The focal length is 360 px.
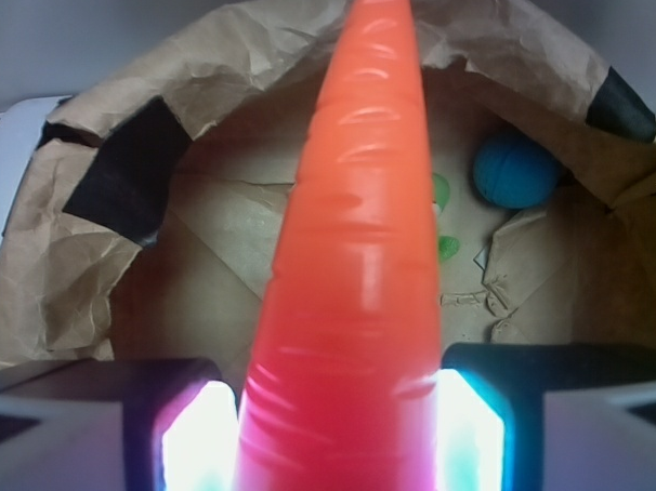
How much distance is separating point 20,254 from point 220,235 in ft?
0.345

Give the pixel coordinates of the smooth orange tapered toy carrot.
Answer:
[354, 260]

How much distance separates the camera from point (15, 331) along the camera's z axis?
3.36 inches

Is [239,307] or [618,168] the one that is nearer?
[618,168]

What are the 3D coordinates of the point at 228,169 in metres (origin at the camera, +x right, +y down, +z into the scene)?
(-0.051, -0.040, 0.184)

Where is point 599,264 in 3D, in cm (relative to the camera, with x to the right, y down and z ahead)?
(15.3, 1.0, 19.6)

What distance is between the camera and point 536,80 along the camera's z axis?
10.5cm

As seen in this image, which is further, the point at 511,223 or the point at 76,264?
the point at 511,223

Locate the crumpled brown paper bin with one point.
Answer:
(83, 270)

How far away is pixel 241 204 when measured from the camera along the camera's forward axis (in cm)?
18.6

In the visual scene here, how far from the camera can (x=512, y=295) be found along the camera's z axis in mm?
199

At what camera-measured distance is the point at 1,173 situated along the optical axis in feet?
0.579

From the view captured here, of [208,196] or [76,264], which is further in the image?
[208,196]

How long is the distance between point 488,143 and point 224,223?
0.139m

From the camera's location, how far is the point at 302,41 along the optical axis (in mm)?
100

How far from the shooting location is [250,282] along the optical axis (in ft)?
0.614

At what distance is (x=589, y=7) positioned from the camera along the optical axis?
203 mm

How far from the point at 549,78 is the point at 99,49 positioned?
21.3cm
